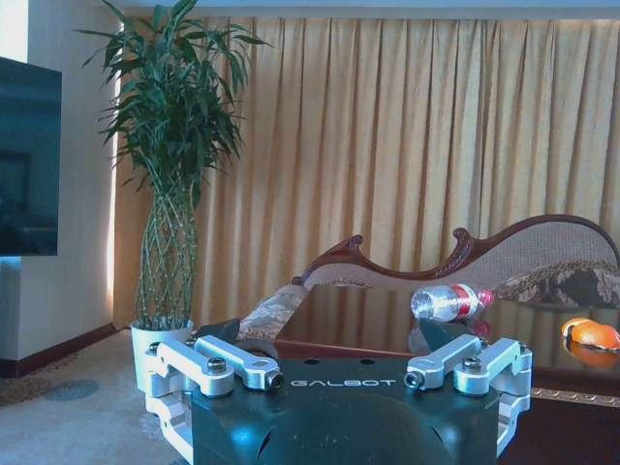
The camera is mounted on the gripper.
The real-world distance between the surface at <407, 110> and the surface at <85, 183> is approximately 220 cm.
The surface at <15, 177> appears at a camera distance of 182 cm.
Comparing the surface at <136, 205> and the surface at <581, 433>, the smaller distance from the camera belongs to the surface at <581, 433>.
The camera's distance to the surface at <407, 110> comes out to 255 cm.
The image puts the surface at <397, 79> at a depth of 254 cm.
The direct distance between the surface at <397, 79> and the surface at <136, 205> works out to 205 cm.
Measured point to point, the surface at <480, 232> and the surface at <15, 177> are 263 cm apart.
Measured from the camera, the surface at <85, 183> is 250 cm away.
